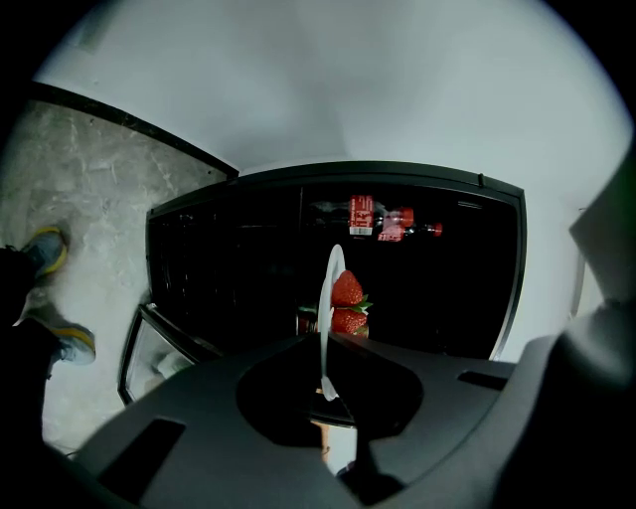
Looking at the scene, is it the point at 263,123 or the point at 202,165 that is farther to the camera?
the point at 202,165

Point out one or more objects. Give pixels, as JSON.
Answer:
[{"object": "plate", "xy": [327, 313]}]

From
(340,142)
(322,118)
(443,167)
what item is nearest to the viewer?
(443,167)

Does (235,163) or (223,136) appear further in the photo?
(235,163)

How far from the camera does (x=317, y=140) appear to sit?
20.08 inches

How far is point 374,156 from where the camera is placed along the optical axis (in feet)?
1.89

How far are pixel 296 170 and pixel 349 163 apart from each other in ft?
0.25

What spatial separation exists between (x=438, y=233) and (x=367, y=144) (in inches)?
19.03

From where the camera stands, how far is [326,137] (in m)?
0.49

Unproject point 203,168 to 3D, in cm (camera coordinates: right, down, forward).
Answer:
(-59.8, -44.7, 59.4)

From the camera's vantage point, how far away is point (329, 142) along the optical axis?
1.706 ft

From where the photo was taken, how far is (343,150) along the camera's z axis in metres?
0.56

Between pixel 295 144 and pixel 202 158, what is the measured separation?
1.567 ft

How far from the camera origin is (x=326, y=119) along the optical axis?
1.311 feet

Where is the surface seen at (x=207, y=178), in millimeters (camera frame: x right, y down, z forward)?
(-591, -405, 631)

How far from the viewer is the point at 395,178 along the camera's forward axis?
0.17m

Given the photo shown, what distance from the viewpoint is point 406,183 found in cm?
16.9

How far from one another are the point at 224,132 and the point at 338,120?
1.401 ft
